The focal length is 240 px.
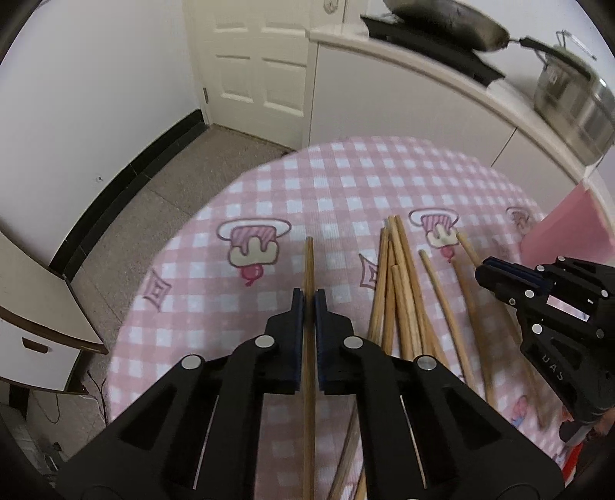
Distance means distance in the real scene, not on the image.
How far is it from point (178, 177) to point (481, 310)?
133.6cm

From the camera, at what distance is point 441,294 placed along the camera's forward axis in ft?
0.492

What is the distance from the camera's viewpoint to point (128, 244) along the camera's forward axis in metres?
0.905

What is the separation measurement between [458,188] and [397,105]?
230 millimetres

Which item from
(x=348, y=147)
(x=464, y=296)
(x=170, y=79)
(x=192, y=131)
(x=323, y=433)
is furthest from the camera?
(x=192, y=131)

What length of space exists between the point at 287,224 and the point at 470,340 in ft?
0.540

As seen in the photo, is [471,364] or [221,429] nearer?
[221,429]

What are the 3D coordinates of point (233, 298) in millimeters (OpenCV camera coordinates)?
(-48, 39, 143)

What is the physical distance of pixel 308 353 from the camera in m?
0.119

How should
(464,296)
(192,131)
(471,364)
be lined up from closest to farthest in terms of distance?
(471,364), (464,296), (192,131)

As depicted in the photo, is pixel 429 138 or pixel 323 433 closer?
pixel 323 433

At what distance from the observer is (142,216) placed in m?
0.987

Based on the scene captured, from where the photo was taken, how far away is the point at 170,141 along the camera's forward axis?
1.216m

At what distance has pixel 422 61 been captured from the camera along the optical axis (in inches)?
10.55

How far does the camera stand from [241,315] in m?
0.138

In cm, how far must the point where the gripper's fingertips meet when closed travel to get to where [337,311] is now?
2.5

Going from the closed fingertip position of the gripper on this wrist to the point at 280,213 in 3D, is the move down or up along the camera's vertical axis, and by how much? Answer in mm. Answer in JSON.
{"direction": "up", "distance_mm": 53}

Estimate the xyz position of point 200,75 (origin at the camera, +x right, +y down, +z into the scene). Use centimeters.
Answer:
(-63.7, -95.4, 105.4)

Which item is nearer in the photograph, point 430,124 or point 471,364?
point 471,364

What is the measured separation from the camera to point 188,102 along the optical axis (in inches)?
46.36

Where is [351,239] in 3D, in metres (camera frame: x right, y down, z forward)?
(0.031, 0.001, 0.171)

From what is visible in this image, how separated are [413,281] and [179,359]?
162 millimetres

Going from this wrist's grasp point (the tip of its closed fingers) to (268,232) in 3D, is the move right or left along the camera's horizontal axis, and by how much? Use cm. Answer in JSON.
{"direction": "left", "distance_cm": 2.9}

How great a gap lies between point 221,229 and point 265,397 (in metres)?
0.119

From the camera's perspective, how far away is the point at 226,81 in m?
1.045

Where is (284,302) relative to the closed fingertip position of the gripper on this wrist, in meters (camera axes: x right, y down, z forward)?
(-0.015, 0.006, 0.014)

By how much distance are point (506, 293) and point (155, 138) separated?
157.3 cm
